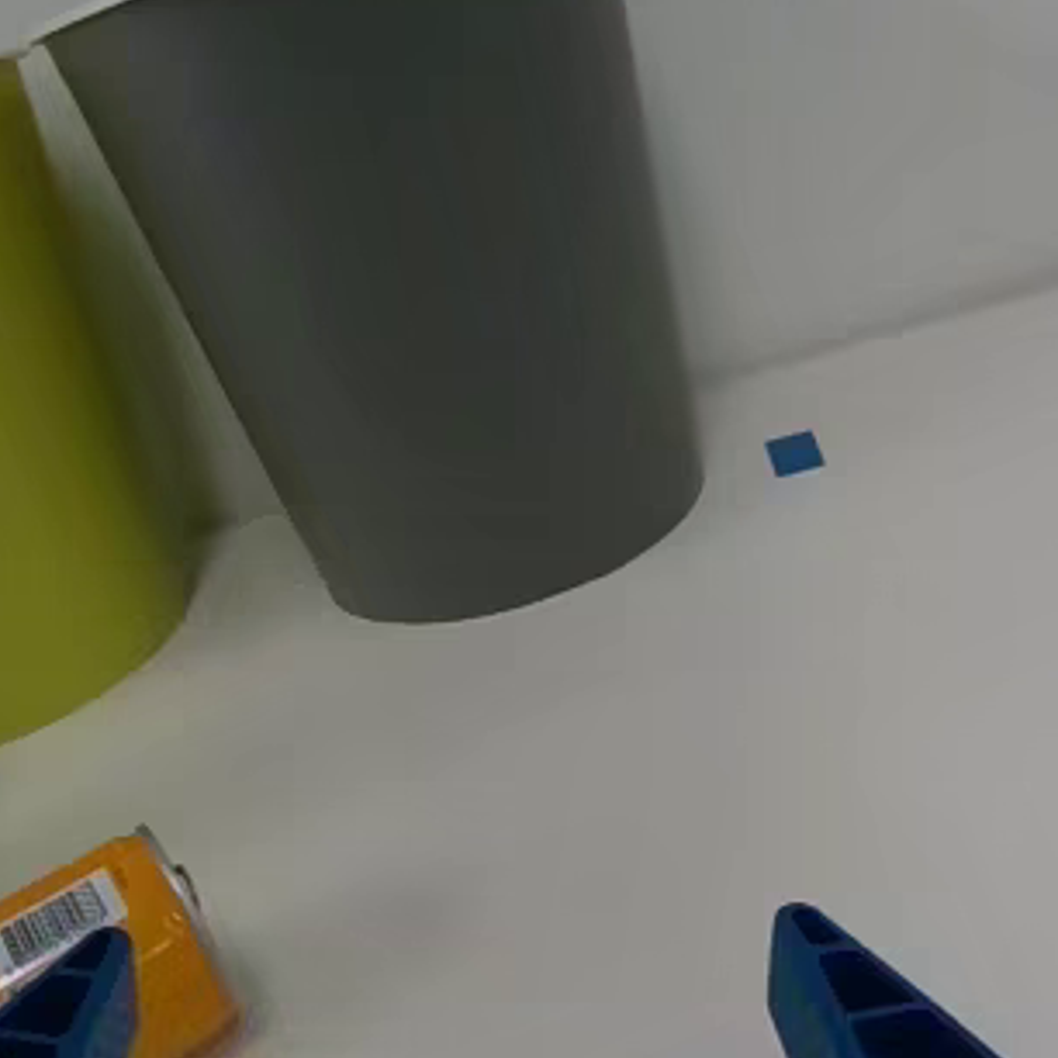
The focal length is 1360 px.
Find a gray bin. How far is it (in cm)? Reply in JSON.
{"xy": [416, 219], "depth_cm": 41.6}
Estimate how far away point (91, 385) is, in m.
0.522
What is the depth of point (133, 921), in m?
0.295
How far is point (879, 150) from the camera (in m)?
0.576
